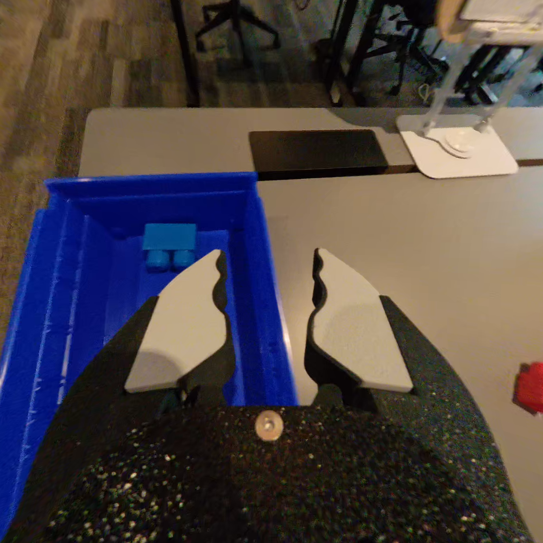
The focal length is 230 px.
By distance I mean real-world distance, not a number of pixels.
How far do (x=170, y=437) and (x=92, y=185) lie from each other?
0.916 feet

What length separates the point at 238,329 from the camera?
0.294 m

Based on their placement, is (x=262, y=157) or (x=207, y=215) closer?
(x=207, y=215)

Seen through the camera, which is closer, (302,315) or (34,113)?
(302,315)

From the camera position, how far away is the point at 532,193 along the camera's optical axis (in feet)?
1.461

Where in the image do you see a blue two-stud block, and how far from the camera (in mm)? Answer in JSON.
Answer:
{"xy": [170, 241], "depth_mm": 291}

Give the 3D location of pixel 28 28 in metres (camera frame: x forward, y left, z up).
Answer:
(1.649, 1.756, 1.762)

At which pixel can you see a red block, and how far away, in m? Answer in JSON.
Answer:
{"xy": [531, 387], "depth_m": 0.292}

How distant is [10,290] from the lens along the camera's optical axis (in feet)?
3.315

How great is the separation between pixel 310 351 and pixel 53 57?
8.556 ft

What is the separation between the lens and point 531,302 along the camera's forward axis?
1.172 ft

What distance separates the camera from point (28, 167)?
124.5 centimetres

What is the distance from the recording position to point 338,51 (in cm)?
159.4

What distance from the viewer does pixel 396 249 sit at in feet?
1.198

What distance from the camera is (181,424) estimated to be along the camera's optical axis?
1.96 inches

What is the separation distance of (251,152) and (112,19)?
2554mm

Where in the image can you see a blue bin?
(258, 293)

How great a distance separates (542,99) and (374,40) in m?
1.582

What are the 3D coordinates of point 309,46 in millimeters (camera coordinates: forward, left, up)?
(1943, -324, 1917)

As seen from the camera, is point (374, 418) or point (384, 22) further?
point (384, 22)
